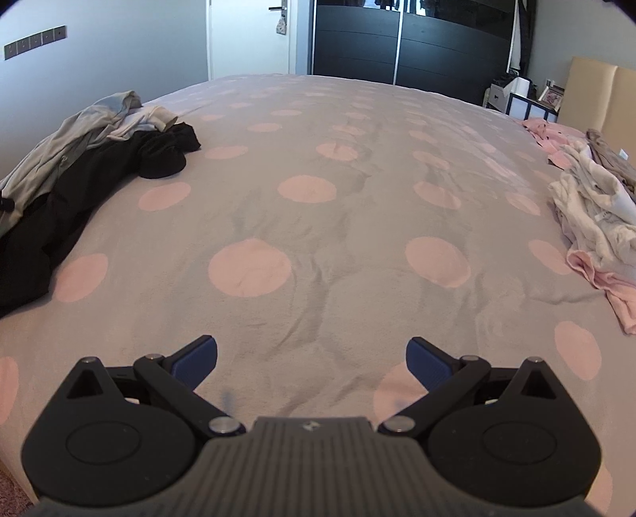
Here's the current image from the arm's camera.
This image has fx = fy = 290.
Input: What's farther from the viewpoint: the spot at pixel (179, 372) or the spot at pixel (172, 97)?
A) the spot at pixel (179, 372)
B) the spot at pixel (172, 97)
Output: B
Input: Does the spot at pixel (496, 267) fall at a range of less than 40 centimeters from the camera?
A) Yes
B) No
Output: A
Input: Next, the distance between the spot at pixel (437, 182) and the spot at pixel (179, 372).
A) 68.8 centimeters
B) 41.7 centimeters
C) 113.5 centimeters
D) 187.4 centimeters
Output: B
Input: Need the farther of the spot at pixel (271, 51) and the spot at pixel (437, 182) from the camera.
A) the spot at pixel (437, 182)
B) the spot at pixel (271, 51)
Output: B
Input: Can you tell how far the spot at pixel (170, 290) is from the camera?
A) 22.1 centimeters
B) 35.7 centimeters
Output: A
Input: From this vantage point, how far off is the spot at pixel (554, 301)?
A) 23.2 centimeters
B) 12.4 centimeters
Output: A
